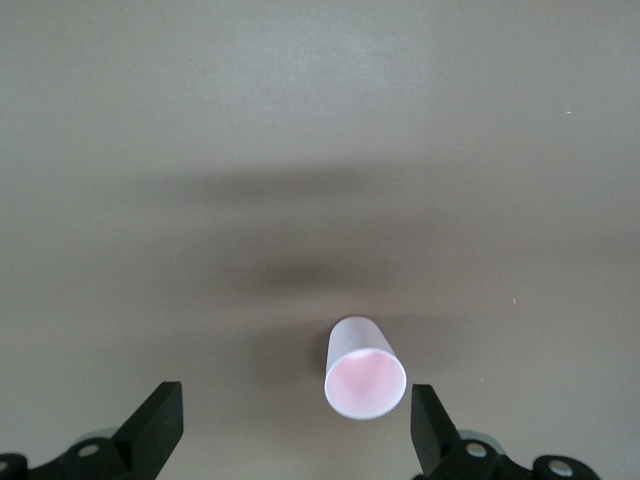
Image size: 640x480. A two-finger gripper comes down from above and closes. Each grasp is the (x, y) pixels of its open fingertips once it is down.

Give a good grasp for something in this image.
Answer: [[316, 379], [406, 357]]

